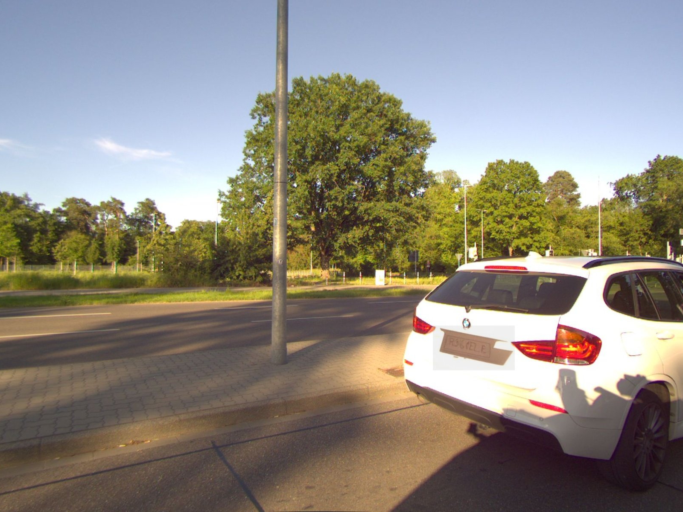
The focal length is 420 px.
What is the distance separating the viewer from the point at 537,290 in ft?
9.23

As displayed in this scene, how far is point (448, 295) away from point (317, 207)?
142 ft

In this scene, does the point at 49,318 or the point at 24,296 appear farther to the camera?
the point at 24,296

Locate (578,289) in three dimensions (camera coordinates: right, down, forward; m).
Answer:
(1.57, 0.22, 2.87)

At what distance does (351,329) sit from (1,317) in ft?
27.5

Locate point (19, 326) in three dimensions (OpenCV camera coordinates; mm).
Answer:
(-6694, 1403, 8425)

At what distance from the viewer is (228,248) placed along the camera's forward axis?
94.8 feet

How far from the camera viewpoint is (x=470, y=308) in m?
2.87

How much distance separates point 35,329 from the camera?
8047mm

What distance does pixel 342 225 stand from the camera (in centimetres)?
4676

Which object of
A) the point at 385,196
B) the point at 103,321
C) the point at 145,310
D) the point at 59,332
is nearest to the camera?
the point at 59,332

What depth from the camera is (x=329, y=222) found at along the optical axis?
44335 mm

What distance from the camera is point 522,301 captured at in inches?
111

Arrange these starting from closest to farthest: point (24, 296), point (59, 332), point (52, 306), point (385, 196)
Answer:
point (59, 332), point (52, 306), point (24, 296), point (385, 196)

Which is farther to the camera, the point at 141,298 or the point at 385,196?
the point at 385,196

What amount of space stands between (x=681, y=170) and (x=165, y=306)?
82.8 m

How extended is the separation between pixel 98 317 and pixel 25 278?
14.4 meters

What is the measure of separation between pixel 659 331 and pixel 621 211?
306ft

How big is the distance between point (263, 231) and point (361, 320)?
19.9 m

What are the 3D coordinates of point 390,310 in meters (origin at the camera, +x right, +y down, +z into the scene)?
(0.39, 0.43, 3.44)

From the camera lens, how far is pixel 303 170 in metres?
37.3

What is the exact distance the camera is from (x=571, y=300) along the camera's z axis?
2.77m
